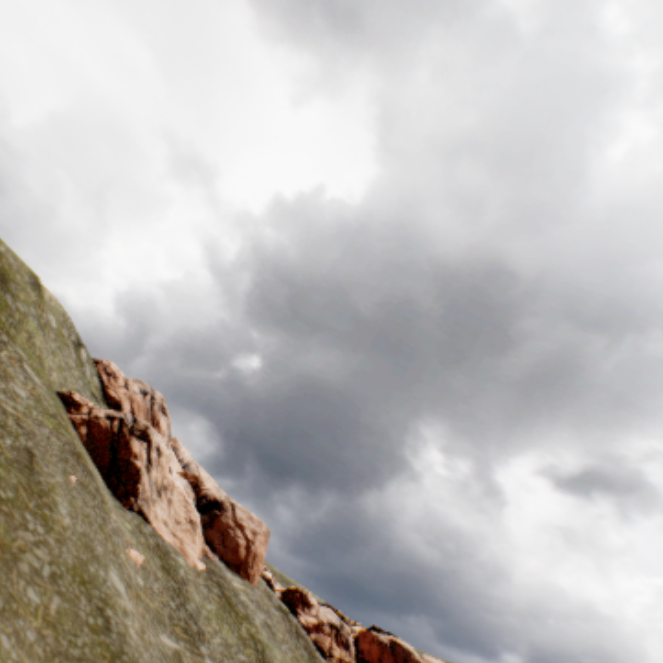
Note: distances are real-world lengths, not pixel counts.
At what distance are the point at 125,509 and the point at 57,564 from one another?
16.1 m

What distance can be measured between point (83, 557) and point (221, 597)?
1732cm

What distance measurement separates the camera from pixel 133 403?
68.6 m

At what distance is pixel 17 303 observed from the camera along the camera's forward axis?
163ft

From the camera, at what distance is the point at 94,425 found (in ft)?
147

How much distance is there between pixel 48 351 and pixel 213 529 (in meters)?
23.3

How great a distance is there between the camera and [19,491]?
1106 inches

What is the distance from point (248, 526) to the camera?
55.3m

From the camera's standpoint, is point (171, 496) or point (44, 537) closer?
point (44, 537)

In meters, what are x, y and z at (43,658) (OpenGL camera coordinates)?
(-11.46, -13.04, -20.89)

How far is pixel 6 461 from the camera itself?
2933 centimetres

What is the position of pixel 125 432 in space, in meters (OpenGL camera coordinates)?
(-17.29, -8.50, -46.32)

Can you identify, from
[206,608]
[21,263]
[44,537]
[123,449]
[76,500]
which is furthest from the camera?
[21,263]

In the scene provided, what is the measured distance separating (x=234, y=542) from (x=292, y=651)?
35.9 feet

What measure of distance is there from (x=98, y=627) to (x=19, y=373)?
74.4 feet

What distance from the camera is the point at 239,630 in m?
40.9

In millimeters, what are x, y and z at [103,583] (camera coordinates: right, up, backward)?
(-12079, -13356, -28600)

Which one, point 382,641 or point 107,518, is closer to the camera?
point 107,518

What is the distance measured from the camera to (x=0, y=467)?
28.4m

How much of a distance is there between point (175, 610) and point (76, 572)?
10693 millimetres

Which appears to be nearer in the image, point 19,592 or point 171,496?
point 19,592

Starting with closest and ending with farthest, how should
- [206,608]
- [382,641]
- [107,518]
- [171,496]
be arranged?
[107,518] → [206,608] → [171,496] → [382,641]

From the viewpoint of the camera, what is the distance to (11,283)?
51.6 meters
